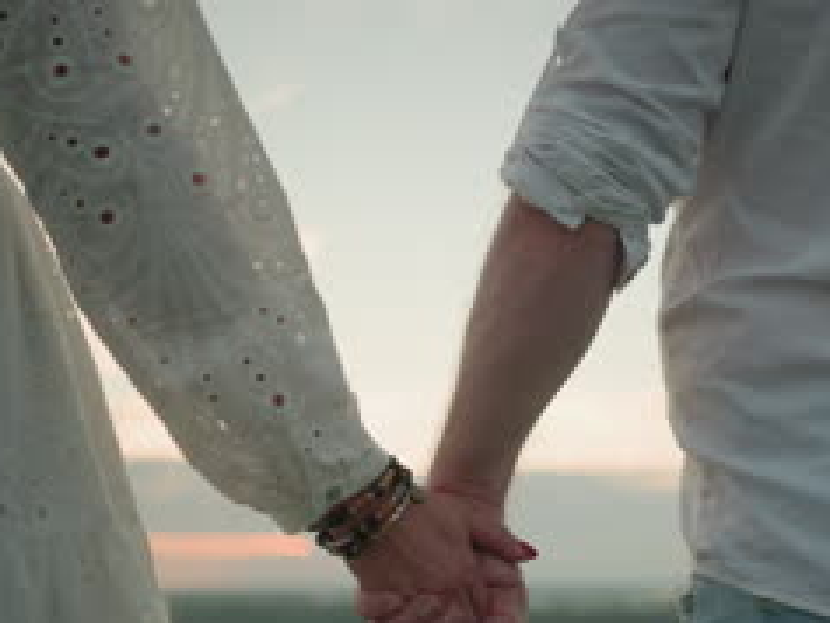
width across the beaded bracelet at pixel (369, 512) - 0.1 feet
the beaded bracelet at pixel (369, 512) longest dimension - 0.3 feet
depth at the beaded bracelet at pixel (369, 512) - 4.3 feet
